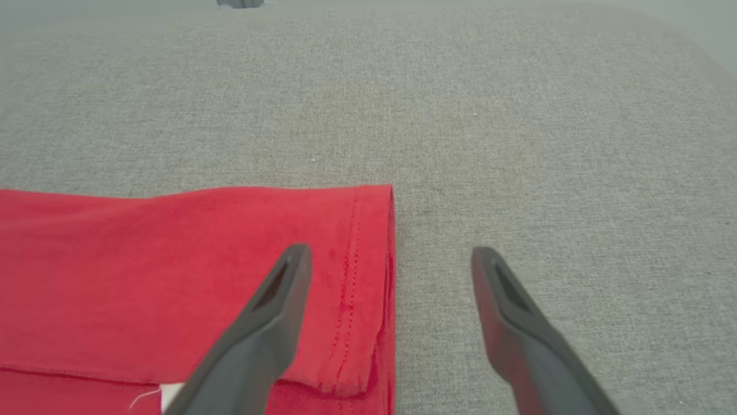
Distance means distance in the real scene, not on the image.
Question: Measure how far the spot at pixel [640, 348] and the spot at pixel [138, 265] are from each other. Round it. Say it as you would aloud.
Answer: Nine inches

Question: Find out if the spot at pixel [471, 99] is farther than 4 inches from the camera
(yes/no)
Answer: Yes

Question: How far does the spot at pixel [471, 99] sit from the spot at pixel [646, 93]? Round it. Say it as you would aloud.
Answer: Five inches

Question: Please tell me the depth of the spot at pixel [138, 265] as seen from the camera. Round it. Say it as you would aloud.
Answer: Seven inches

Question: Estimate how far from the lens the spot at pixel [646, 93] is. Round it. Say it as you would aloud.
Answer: Eleven inches

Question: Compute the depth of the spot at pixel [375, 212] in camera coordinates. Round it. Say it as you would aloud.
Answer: Seven inches

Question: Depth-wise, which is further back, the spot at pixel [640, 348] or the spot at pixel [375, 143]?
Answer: The spot at pixel [375, 143]

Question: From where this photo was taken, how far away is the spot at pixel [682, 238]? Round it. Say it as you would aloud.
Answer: Eight inches

